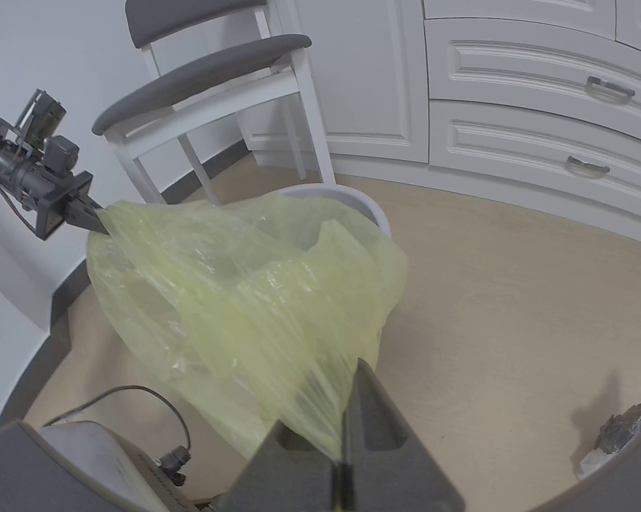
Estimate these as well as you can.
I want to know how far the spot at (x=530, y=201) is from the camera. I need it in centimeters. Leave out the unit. 46.1
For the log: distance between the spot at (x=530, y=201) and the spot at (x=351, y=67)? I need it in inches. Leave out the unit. 23.0
